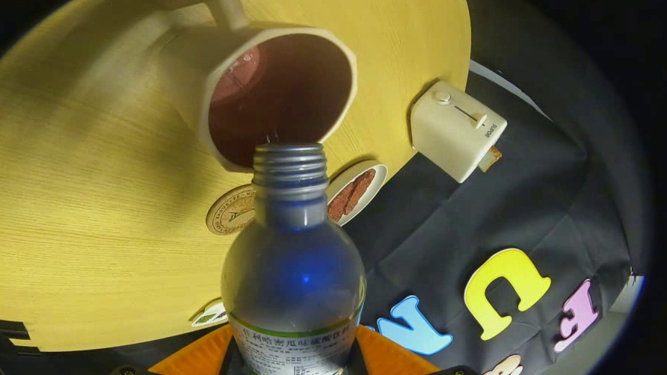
**Question:** I'd like the distance from the camera to pixel (443, 273).
[a] 32.5 cm
[b] 46.7 cm
[c] 67.1 cm
**Answer:** [c]

**Question:** distance camera pixel (213, 244)
[a] 145.5 cm
[b] 70.8 cm
[c] 299.1 cm
[d] 34.4 cm
**Answer:** [d]

**Question:** Find which of pixel (386, 272) and pixel (121, 149) lies farther from the camera.
[a] pixel (386, 272)
[b] pixel (121, 149)
**Answer:** [a]

**Question:** Pixel (474, 225): more than 30 cm from the lens or not?
[a] Yes
[b] No
**Answer:** [a]

**Question:** How much is the distance from pixel (213, 244) to pixel (179, 299)?
[a] 19.4 cm
[b] 39.1 cm
[c] 158.6 cm
[d] 78.8 cm
**Answer:** [a]

**Question:** what depth is pixel (385, 196) at
[a] 117.6 cm
[b] 178.1 cm
[c] 77.7 cm
**Answer:** [c]

